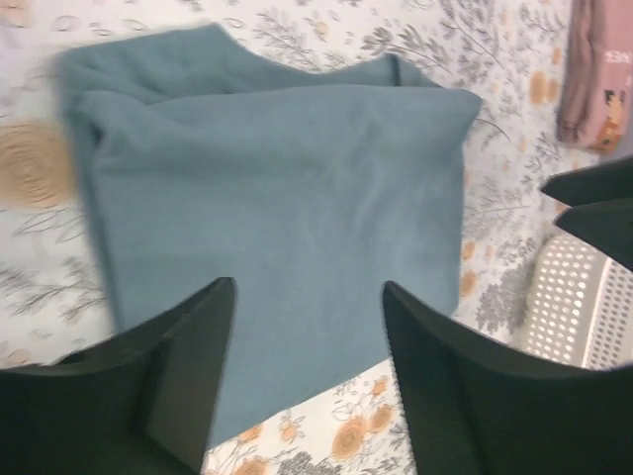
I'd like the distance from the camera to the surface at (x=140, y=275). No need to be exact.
21 cm.
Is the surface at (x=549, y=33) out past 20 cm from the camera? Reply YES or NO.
YES.
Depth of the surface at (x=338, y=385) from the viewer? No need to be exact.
33 cm.
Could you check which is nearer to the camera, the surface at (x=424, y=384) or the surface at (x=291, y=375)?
The surface at (x=424, y=384).
